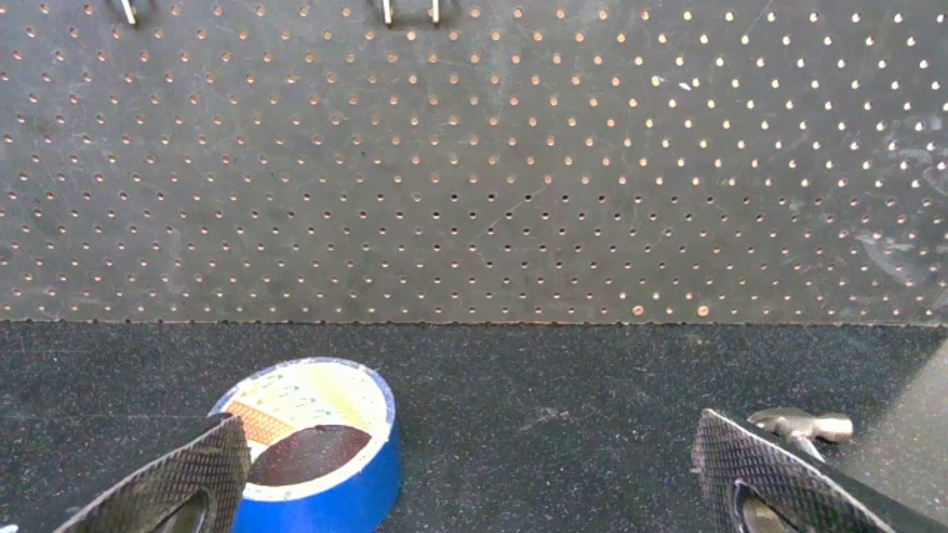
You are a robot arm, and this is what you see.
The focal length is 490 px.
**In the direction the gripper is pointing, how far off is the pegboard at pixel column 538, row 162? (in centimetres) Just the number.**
25

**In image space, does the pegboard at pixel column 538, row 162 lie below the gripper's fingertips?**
no

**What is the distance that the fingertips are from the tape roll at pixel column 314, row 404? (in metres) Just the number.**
0.21

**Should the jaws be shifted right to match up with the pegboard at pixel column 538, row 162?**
yes

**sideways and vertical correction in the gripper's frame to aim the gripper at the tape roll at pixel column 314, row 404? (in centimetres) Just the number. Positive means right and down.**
-10, 13

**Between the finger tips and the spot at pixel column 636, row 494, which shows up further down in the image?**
the spot at pixel column 636, row 494

